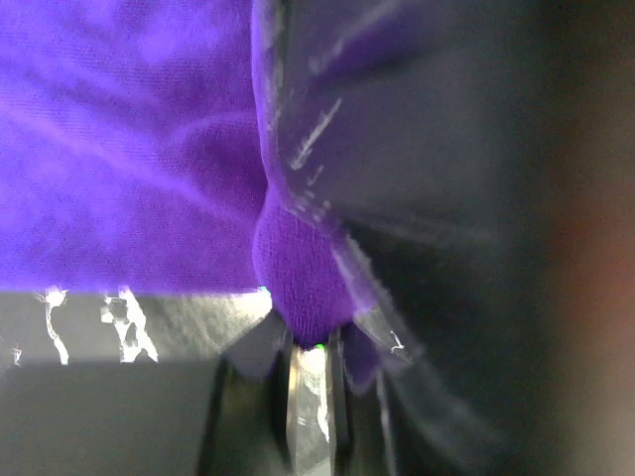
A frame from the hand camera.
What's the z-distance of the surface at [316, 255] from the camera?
Its depth is about 10cm.

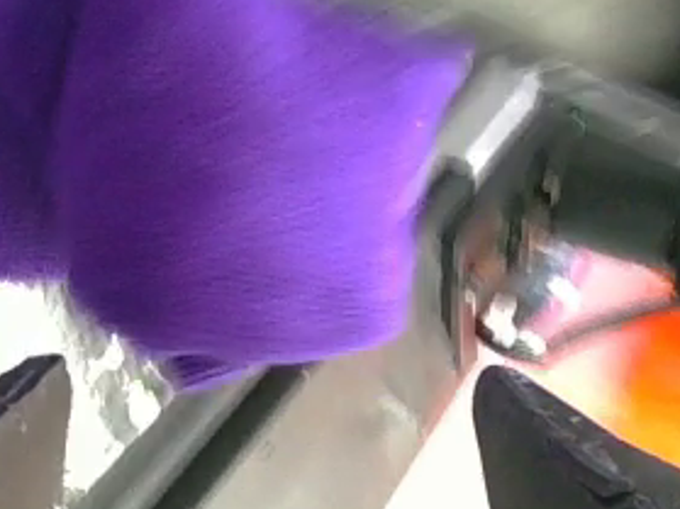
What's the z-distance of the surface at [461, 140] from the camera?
Its depth is about 36cm.

